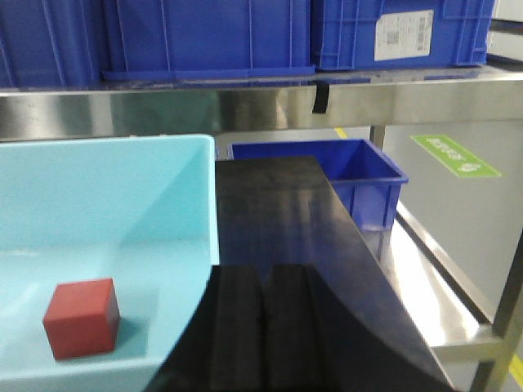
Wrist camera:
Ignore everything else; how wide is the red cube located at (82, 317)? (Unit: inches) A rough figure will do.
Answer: 2 inches
